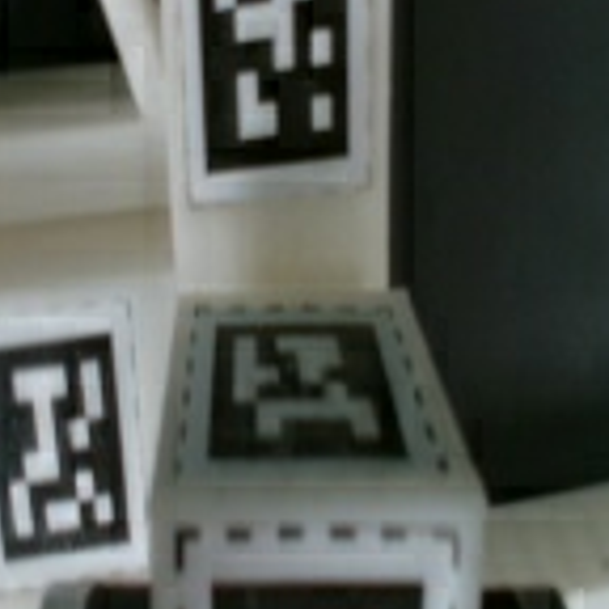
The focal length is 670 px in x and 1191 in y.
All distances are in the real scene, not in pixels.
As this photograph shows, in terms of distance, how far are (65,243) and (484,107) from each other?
0.13 metres

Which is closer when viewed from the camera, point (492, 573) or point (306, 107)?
point (306, 107)

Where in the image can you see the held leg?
(302, 425)

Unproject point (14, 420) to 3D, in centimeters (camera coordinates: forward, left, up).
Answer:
(10.8, 4.8, -1.1)

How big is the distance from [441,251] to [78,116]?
0.398ft

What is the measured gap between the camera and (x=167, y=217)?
0.369 ft

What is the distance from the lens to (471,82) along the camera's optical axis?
0.631 feet

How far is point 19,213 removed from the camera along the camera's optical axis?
0.366 feet

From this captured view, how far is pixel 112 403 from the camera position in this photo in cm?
10.9

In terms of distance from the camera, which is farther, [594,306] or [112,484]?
[594,306]

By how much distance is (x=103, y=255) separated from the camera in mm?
108

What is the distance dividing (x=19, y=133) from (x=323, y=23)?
0.05m

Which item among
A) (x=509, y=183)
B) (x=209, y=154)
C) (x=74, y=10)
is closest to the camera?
(x=209, y=154)

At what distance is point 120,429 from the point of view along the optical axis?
0.361ft

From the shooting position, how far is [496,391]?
0.21 meters

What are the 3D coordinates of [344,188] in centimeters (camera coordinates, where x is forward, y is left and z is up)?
(10.7, -0.6, 1.0)

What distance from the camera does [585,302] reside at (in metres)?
0.21
